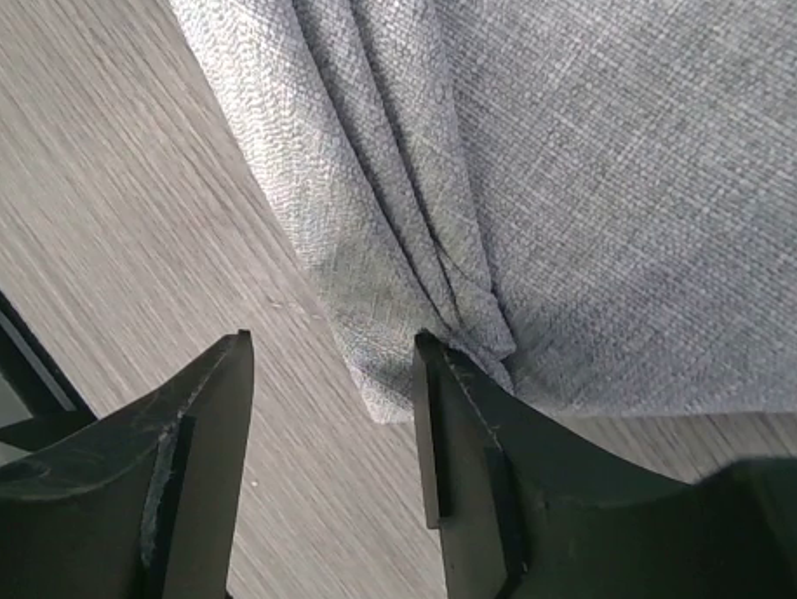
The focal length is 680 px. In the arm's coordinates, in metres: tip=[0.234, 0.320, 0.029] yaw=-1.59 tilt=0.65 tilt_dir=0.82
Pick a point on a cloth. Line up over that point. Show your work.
Cloth: pixel (562, 110)
Spot straight below the gripper: (348, 340)
Offset right in the image: about 0.038 m
Offset up in the image: about 0.056 m
Image right, in the arm's axes = (cos(yaw), sin(yaw)) = (cos(-1.59), sin(-1.59)) = (-0.019, -1.000)
Image up, in the arm's axes = (-sin(yaw), cos(yaw)) = (1.000, -0.019)
Move = offset right * image right + offset up * image up = 0.038 * (-0.019, -1.000) + 0.056 * (1.000, -0.019) = (0.055, -0.039) m
Target = tip + move = (0.234, 0.320) + (0.055, -0.039) = (0.289, 0.281) m
Distance to move = sqrt(0.055^2 + (-0.039)^2) = 0.067 m
Lined up before the move (within 0.02 m)? 0.067 >= 0.02, so no
